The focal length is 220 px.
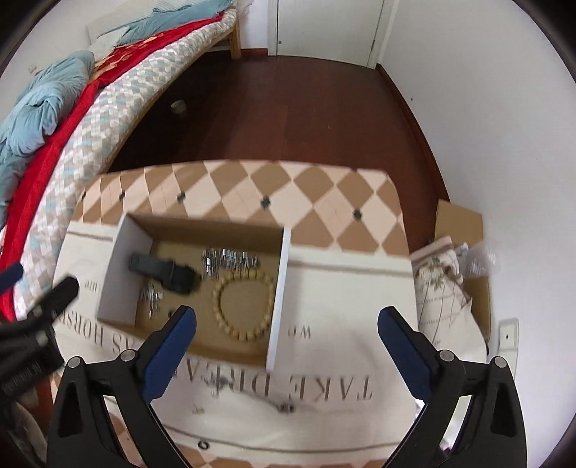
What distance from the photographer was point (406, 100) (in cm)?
106.7

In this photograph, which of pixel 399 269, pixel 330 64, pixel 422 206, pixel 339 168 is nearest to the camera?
pixel 399 269

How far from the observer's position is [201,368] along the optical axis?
0.670 ft

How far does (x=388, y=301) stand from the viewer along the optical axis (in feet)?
0.791

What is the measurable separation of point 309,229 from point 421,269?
1.405 feet

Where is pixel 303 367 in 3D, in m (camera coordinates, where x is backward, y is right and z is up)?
(-0.211, 0.018, -0.131)

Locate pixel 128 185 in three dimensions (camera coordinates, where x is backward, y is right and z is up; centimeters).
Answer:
(-29.0, -26.1, 9.7)

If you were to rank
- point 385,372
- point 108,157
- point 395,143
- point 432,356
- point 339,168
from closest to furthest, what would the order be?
point 432,356, point 385,372, point 339,168, point 108,157, point 395,143

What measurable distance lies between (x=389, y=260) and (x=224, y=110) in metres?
1.174

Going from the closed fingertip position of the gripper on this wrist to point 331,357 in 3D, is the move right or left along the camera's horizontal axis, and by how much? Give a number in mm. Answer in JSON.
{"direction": "right", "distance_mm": 48}

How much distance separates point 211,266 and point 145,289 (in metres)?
0.093

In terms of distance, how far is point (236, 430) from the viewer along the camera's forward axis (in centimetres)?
17.7

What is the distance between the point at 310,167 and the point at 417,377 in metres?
0.296

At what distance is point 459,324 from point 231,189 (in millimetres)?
672

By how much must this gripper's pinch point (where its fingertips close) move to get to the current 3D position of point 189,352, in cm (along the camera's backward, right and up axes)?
(-2.7, -8.2, -5.3)

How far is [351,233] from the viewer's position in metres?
0.272

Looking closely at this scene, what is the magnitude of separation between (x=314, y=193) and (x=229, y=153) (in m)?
0.744

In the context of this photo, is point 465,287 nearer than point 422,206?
Yes

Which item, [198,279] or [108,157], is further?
[108,157]

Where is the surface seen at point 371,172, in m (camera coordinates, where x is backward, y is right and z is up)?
(-0.314, 0.132, 0.112)

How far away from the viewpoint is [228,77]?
1.201 meters

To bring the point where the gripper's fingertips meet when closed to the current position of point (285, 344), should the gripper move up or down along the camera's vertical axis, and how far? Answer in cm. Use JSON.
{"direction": "down", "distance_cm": 7.0}

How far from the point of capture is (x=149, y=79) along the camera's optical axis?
0.478m

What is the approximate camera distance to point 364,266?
0.256m

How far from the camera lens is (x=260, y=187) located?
0.292 m

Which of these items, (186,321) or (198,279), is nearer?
(186,321)

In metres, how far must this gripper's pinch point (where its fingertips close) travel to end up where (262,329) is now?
0.108
